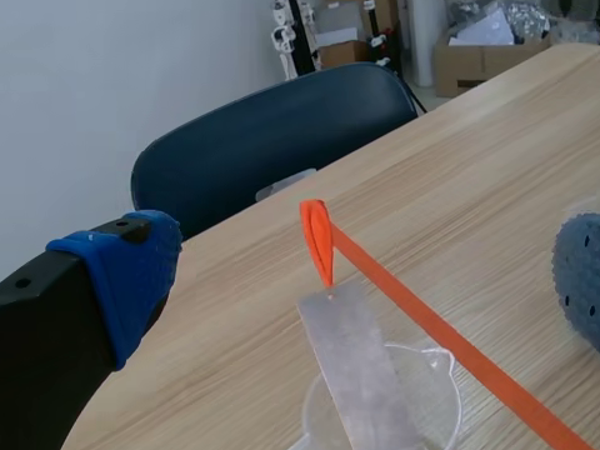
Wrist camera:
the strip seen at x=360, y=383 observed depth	30.3 centimeters
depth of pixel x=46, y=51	117.6 centimeters
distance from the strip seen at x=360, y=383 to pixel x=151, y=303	22.0 centimeters
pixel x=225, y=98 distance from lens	166.1 centimeters
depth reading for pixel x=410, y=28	227.7 centimeters
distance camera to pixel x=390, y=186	58.7 centimeters
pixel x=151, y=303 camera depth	11.1 centimeters
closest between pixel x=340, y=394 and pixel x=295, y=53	Pixel x=340, y=394
